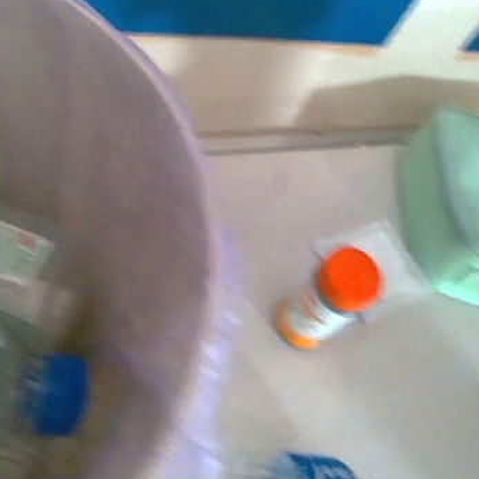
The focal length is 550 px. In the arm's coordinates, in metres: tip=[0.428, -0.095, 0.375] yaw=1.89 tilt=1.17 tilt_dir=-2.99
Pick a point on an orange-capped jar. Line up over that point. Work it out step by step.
Orange-capped jar: at (347, 285)
Going straight down, the gripper lands at: (161, 464)
Error right in the image ≈ 0.180 m
Error up in the image ≈ 0.179 m
Image right, in the arm's axes = (cos(yaw), sin(yaw)) = (cos(1.89), sin(1.89)) = (-0.314, 0.949)
Image up, in the arm's axes = (-sin(yaw), cos(yaw)) = (-0.949, -0.314)
Move = error right × image right + error up × image up = 0.180 × (-0.314, 0.949) + 0.179 × (-0.949, -0.314) = (-0.226, 0.115) m
Goal = tip + move = (0.428, -0.095) + (-0.226, 0.115) = (0.202, 0.020) m
Length of the move = √((-0.226)² + 0.115²) = 0.254 m
Lined up before the move (within 0.02 m)? 0.254 ≥ 0.02, so no
